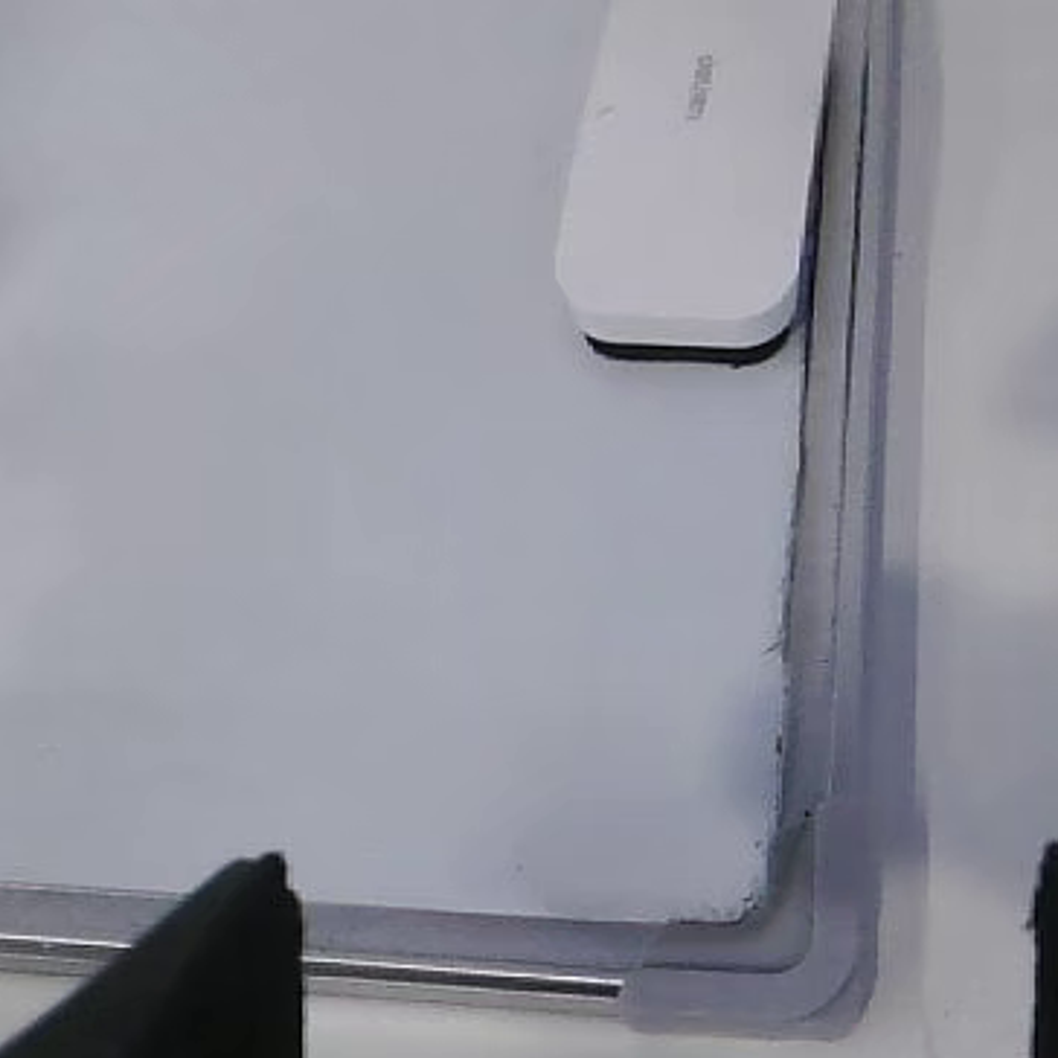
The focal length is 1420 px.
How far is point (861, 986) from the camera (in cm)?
28.5
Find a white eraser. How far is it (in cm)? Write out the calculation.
Pixel: (681, 245)
Edges: (574, 158), (810, 187)
Apparent span = sqrt((810 - 574)**2 + (187 - 158)**2) = 238 px
True span ~ 6.1 cm
Depth = focal length * true span / apparent span = 1420 * 6.1 / 238 = 36.4 cm
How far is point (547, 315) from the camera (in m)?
0.377
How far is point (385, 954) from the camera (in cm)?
29.0
